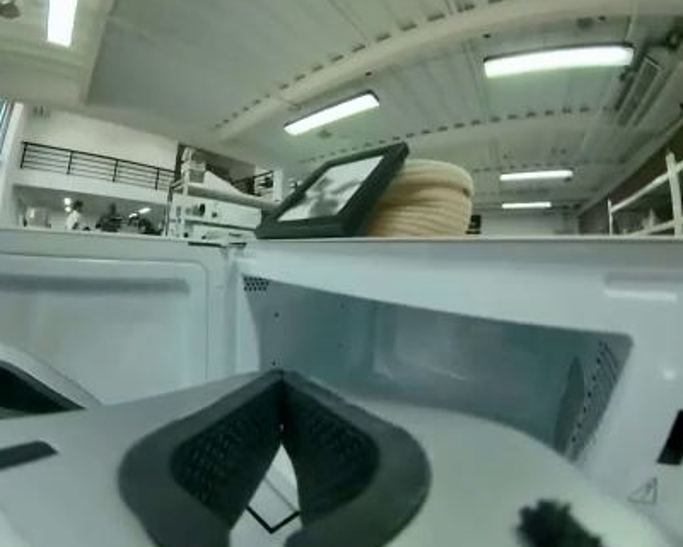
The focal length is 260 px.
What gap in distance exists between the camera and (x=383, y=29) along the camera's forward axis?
1606 mm

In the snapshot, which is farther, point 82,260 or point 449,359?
point 449,359

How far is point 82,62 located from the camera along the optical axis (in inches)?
46.14

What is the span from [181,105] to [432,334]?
11.669 ft

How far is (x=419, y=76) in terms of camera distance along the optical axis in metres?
2.192

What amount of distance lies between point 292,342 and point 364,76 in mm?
2811

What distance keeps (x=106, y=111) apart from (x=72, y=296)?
12.072 feet

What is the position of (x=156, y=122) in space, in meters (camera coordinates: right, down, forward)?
(-2.376, -1.976, 2.458)

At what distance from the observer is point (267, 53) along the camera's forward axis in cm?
179.2

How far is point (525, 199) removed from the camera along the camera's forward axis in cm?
457.5

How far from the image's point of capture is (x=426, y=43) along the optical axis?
1572mm

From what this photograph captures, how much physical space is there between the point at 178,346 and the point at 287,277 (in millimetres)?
145

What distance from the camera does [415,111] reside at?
288.3cm

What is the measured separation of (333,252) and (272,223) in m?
0.106

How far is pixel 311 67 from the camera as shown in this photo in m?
2.046

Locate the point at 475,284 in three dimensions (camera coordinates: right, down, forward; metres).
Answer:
(0.060, 0.006, 0.114)

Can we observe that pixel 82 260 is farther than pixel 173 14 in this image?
No

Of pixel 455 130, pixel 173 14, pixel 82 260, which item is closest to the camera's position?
pixel 82 260

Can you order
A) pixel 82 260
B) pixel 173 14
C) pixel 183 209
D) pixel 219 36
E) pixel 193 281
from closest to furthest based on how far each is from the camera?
pixel 82 260, pixel 193 281, pixel 173 14, pixel 219 36, pixel 183 209

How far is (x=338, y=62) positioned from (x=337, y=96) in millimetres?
563

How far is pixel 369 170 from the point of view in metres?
0.249

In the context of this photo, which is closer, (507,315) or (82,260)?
(507,315)

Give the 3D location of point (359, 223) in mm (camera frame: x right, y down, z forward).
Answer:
(14, -38, 195)
